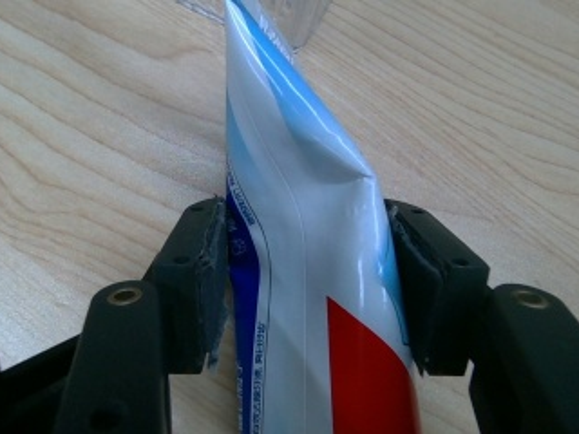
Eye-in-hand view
Prompt: Tell me which of the point at (252, 62) and the point at (125, 170) sits nearer to the lens. Answer in a sentence.
Response: From the camera's viewpoint, the closer of the point at (252, 62) and the point at (125, 170) is the point at (252, 62).

Prompt: For this image, is the point at (13, 160) less than 25 cm away from the camera?
Response: Yes.

Prompt: From where this photo was taken, how far away is the point at (40, 263)? Answer in a sentence.
Response: Relative to the camera, the point at (40, 263) sits at a depth of 10.6 cm.

Prompt: What is the distance between the point at (185, 288) and the point at (252, 62), measured point to point? Answer in a sentence.
Response: The distance separating the point at (185, 288) and the point at (252, 62) is roughly 4.7 cm.

Prompt: Can you estimate how far the point at (40, 263) is from the point at (125, 170)? Answer in a sentence.
Response: Going straight from the point at (125, 170) to the point at (40, 263) covers 3.5 cm.

Prompt: In this picture, how far from the camera is the point at (538, 315)? Answer in a sentence.
Response: The camera sees the point at (538, 315) at a depth of 6.4 cm.

